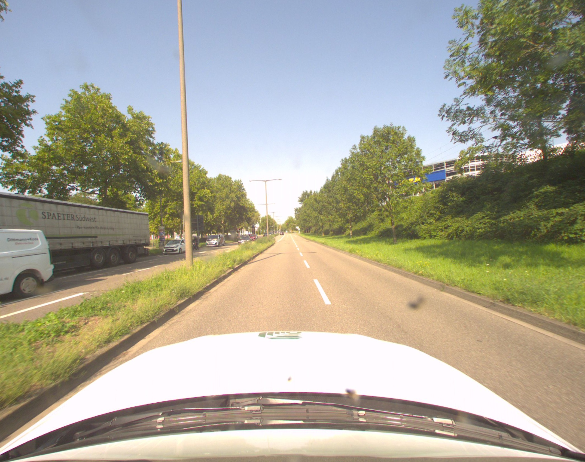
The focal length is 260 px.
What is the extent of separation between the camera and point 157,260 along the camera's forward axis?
18274mm

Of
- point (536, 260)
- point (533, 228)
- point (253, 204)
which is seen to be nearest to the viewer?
point (536, 260)

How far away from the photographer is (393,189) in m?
20.9

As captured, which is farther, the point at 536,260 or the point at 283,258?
the point at 283,258

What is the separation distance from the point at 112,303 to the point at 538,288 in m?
8.03

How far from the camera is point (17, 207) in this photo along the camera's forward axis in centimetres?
956

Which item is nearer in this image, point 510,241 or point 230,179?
point 510,241

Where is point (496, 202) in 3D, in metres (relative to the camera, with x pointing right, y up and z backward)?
(12.94, 1.81, -17.75)

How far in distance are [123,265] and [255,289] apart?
13.4 meters

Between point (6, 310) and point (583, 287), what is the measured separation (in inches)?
495

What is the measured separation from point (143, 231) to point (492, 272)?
1940 centimetres

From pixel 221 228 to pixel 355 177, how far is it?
60255 mm

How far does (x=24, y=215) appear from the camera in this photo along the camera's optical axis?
32.2 ft

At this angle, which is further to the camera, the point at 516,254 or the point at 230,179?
the point at 230,179

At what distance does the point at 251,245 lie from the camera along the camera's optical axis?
20856mm

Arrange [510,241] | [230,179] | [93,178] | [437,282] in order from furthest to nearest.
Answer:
[230,179] > [93,178] > [510,241] > [437,282]

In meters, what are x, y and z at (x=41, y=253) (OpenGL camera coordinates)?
(-7.51, -0.66, -7.40)

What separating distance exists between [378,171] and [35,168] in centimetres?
2326

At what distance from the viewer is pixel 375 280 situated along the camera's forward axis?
8512 mm

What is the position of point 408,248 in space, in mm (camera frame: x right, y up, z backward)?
(6370, -951, -15184)

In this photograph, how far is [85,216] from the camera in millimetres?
13031

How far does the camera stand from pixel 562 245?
10.6m

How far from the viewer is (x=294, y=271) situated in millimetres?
10345
